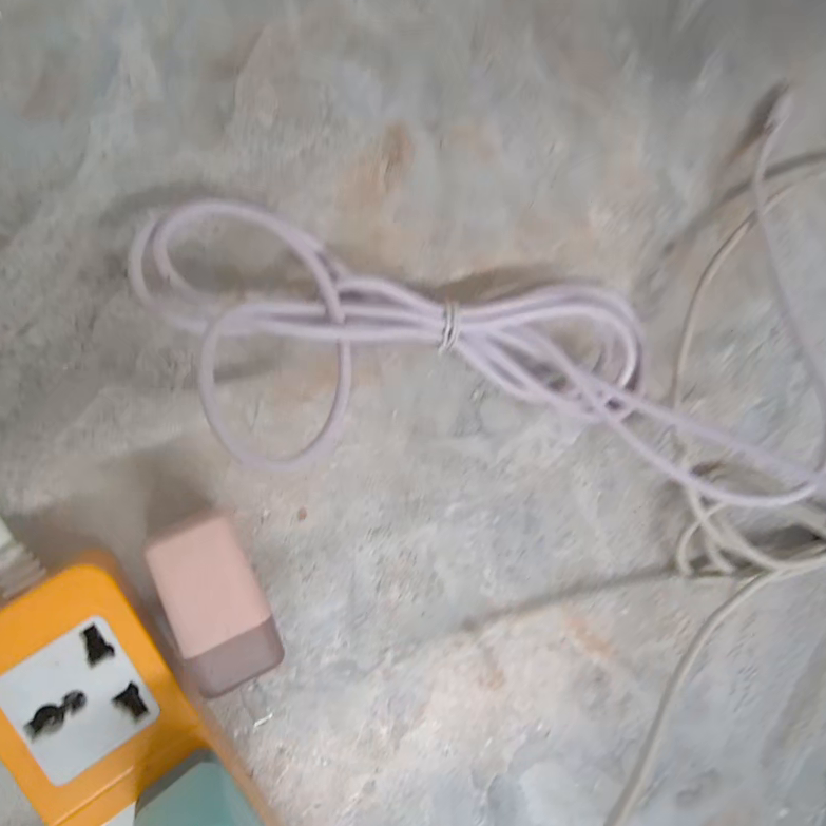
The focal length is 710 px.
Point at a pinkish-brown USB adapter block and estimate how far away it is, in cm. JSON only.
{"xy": [214, 601], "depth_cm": 19.4}
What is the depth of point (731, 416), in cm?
28.8
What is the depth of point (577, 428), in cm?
26.7
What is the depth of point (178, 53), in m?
0.221
